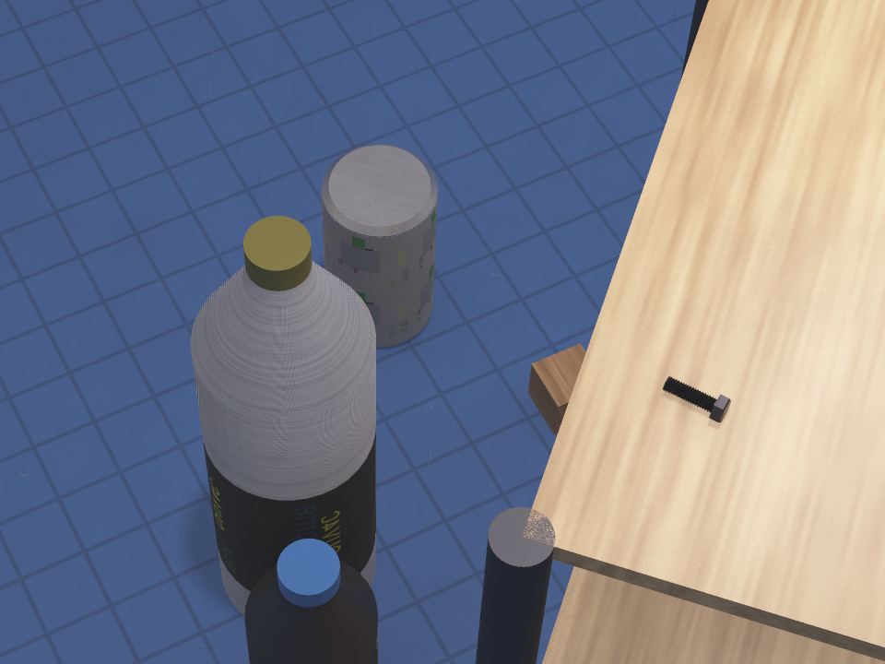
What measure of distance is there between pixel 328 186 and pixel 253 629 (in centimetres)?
27.7

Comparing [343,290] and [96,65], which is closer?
[343,290]

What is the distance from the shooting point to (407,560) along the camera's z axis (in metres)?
1.175

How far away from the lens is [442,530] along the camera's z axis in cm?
118.7

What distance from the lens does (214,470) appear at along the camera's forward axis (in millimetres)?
1033

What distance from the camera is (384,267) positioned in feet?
3.872

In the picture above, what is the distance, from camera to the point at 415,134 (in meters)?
1.346

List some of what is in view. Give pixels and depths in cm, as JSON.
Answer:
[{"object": "can", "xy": [383, 235], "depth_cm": 115.4}]

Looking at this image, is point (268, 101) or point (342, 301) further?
point (268, 101)

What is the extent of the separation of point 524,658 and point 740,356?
11.6cm

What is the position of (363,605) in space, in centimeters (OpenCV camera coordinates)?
(-3.9, 13.4, 101.4)

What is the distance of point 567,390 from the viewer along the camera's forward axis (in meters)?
1.202

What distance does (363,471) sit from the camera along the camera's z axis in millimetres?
1039

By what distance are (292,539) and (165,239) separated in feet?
1.010

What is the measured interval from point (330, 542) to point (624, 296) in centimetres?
45.7

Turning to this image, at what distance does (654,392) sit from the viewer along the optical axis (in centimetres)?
62.3

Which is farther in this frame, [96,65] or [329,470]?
[96,65]

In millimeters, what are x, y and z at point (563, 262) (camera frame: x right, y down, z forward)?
(76, -44, 1293)
